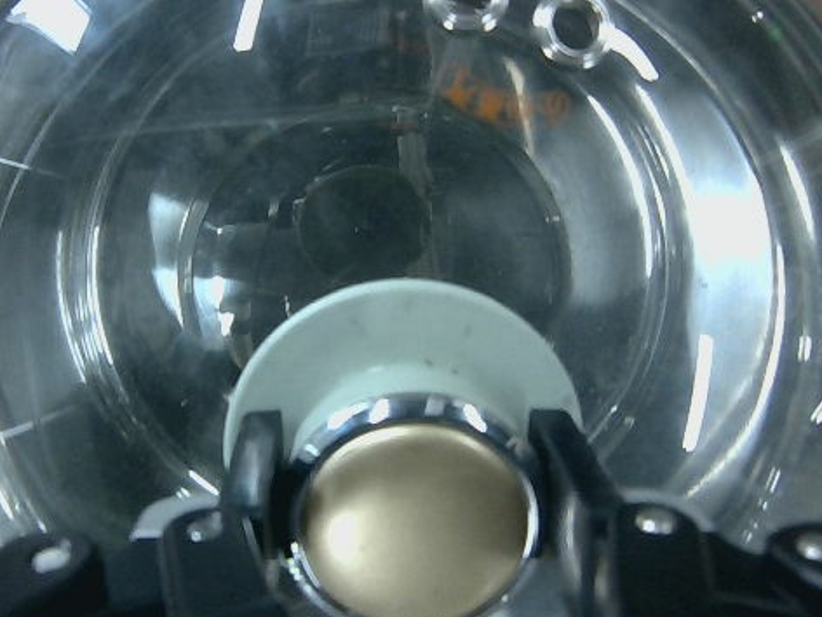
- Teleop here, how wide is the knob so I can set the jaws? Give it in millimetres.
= 36
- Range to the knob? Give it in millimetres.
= 134
